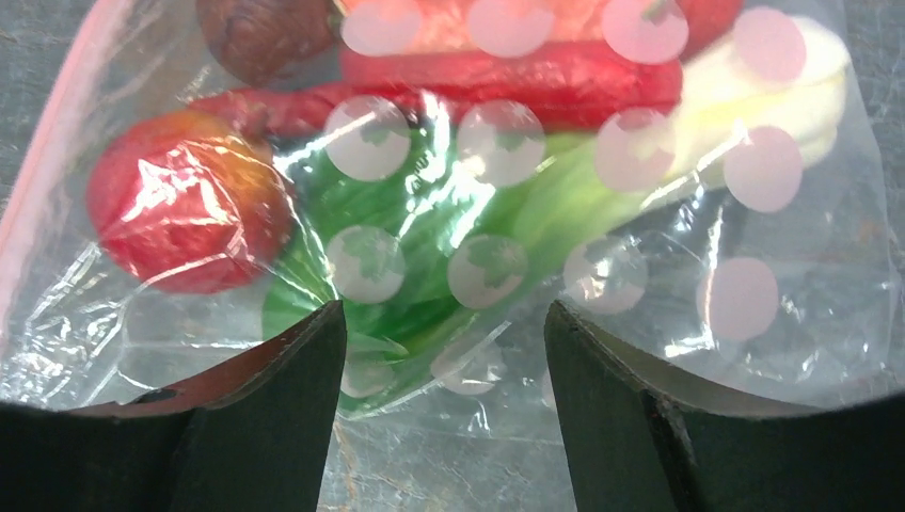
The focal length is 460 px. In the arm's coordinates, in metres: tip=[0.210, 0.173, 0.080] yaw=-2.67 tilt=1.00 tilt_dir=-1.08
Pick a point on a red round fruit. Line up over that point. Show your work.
Red round fruit: at (190, 208)
Spot straight below the gripper: (445, 309)
Offset right in the picture: about -0.091 m
Offset up in the picture: about 0.035 m
Picture right, in the arm's axes = (cos(yaw), sin(yaw)) = (cos(-2.67), sin(-2.67)) = (-0.891, -0.454)
Picture up, in the arm's axes = (-sin(yaw), cos(yaw)) = (0.454, -0.891)
Move = offset right * picture right + offset up * picture up = -0.091 * (-0.891, -0.454) + 0.035 * (0.454, -0.891) = (0.097, 0.010) m
Target = tip + move = (0.210, 0.173) + (0.097, 0.010) = (0.307, 0.183) m
Distance to move = sqrt(0.097^2 + 0.010^2) = 0.098 m
Already lined up (within 0.02 m)? 0.098 >= 0.02, so no
